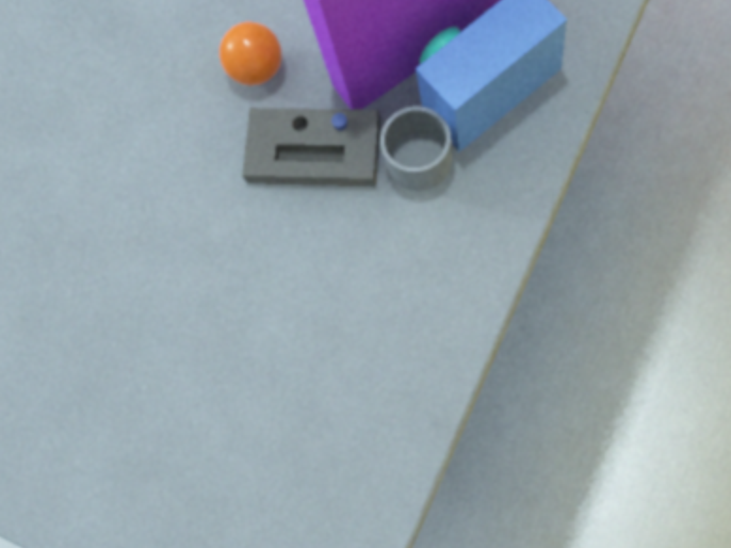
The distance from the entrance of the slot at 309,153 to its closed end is 1 centimeter.
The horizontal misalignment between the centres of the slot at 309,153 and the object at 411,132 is 7 centimeters.
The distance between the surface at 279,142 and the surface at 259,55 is 6 centimeters.
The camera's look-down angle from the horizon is 72°.
